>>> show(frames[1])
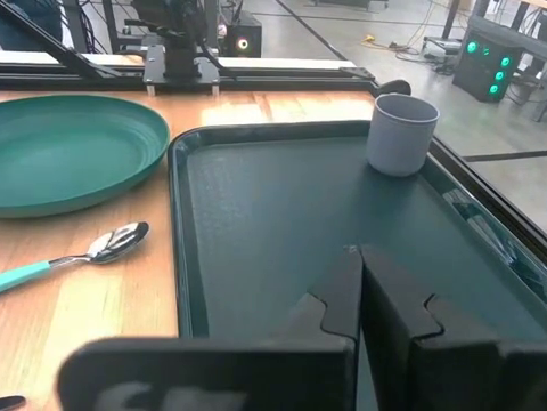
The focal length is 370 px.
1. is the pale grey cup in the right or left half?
Right.
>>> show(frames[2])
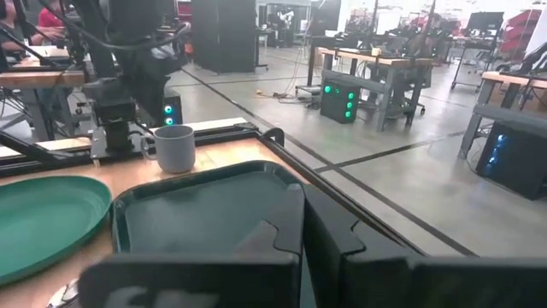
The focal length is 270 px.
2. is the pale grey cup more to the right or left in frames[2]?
Left.
